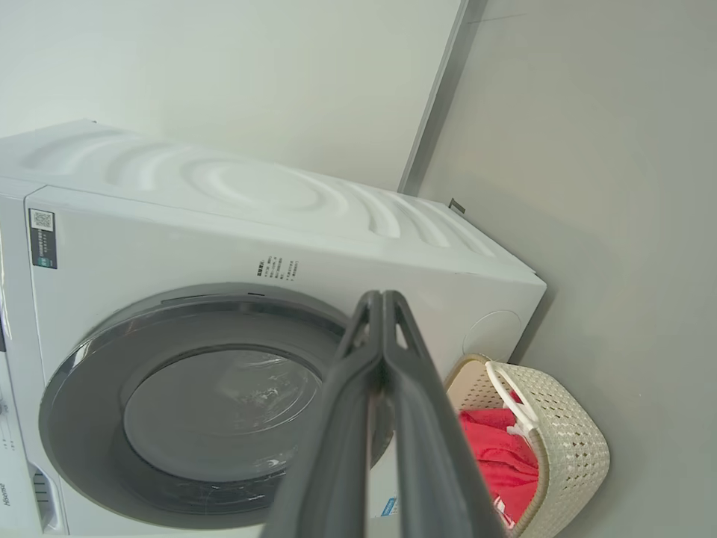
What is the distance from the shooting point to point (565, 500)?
1.172ft

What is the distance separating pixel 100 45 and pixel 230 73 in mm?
244

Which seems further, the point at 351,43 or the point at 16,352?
the point at 351,43

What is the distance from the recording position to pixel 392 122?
34.74 inches

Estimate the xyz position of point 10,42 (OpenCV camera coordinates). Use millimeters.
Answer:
(-672, -437, 679)

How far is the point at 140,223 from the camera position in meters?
0.324

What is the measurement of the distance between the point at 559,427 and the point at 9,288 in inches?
21.01

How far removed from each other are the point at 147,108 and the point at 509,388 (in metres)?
0.850

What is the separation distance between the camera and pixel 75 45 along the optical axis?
0.695 meters

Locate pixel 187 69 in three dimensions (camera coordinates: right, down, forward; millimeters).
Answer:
(-355, -411, 755)

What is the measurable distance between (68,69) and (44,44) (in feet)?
0.189

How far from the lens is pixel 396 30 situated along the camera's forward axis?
0.805m

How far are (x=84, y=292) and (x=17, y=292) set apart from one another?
0.196ft

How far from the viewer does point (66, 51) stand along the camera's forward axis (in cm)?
69.5

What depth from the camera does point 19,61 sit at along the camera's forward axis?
2.269ft

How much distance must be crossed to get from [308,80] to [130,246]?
633 mm

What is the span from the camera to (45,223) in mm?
306

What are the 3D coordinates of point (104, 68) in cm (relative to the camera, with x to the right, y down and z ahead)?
(-50.5, -39.9, 72.0)

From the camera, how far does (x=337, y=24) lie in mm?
772
